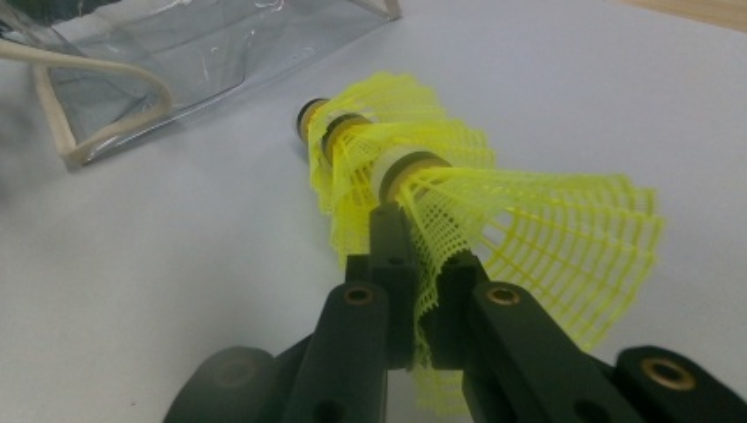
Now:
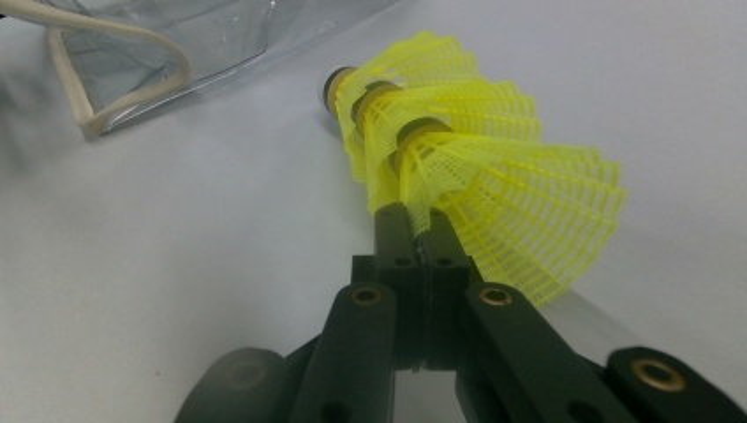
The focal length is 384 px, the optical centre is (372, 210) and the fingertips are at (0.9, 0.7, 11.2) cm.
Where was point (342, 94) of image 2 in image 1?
[313, 126]
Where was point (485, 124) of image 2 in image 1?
[447, 154]
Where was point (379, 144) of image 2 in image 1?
[344, 177]
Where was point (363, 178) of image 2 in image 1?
[330, 210]
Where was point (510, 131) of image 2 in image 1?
[469, 162]
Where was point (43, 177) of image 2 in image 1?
[24, 207]
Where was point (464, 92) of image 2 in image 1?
[425, 125]
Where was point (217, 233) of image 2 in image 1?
[195, 261]
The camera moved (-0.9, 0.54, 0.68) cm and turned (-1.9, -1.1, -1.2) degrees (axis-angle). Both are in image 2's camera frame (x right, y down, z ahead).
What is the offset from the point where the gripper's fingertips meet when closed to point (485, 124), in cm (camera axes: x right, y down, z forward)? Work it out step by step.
Match in image 1: (447, 154)
Lens distortion: small
Without the rotation = (447, 154) rotated by (1.9, 1.1, 1.2) degrees = (456, 142)
Shift in x = 456 - 485 = -29 px
Pixels from centre = 456 - 372 = 84 px
Depth = (focal length · move right - pixels from centre · move ahead) / shift = (384 · (-0.9) - 84 · 0.68) / (-29) = (-345.6 - 57.12) / (-29) = -402.72 / (-29) = 13.9 cm
Right of the camera = (x - centre x) · depth / focal length = (485 - 372) · 13.9 / 384 = 4.1 cm
Down from the camera = (y - centre y) · depth / focal length = (124 - 210) · 13.9 / 384 = -3.1 cm
From the fingertips = (right, down, depth) - fingertips = (4.1, -3.1, 13.9) - (0.9, 0.7, 11.2) = (3.2, -3.8, 2.7) cm
Would the fingertips close on that exact spot? no
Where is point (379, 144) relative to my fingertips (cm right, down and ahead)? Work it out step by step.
Match in image 1: (344, 177)
Lens distortion: small
Without the rotation = (344, 177) rotated by (1.9, 1.1, 1.2) degrees = (352, 164)
Shift in x = 352 - 379 = -27 px
Pixels from centre = 352 - 372 = -20 px
Depth = (focal length · move right - pixels from centre · move ahead) / shift = (384 · (-0.9) - (-20) · 0.68) / (-27) = (-345.6 - (-13.6)) / (-27) = -332 / (-27) = 12.3 cm
Right of the camera = (x - centre x) · depth / focal length = (379 - 372) · 12.3 / 384 = 0.2 cm
Down from the camera = (y - centre y) · depth / focal length = (144 - 210) · 12.3 / 384 = -2.1 cm
From the fingertips = (right, down, depth) - fingertips = (0.2, -2.1, 12.3) - (0.9, 0.7, 11.2) = (-0.7, -2.8, 1.1) cm
Would the fingertips close on that exact spot? no
